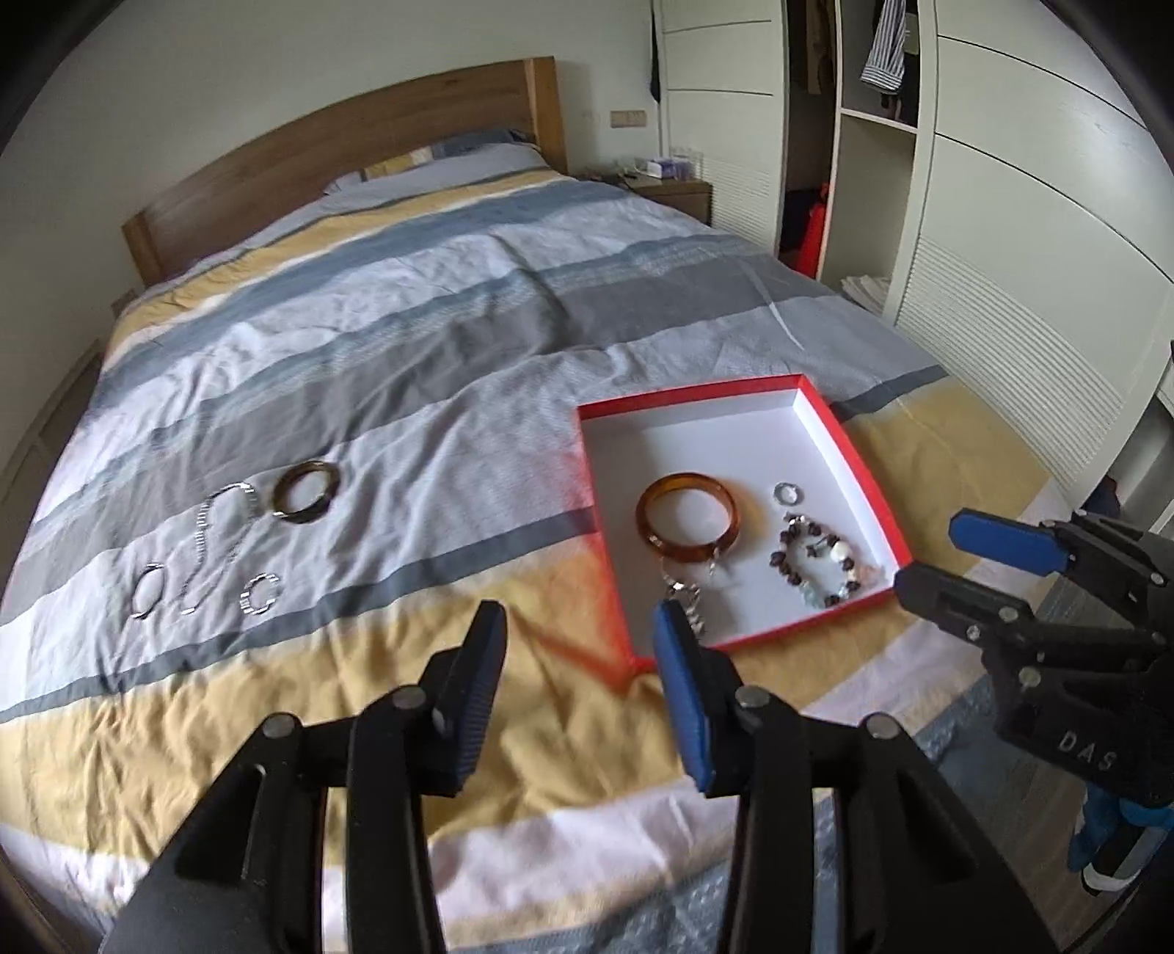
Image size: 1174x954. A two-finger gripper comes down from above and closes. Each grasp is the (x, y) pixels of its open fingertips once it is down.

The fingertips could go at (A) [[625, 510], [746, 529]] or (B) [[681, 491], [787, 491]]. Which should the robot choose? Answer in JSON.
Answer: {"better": "A", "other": "finger_hits_object"}

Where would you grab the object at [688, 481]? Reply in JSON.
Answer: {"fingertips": [[627, 505], [747, 530]]}

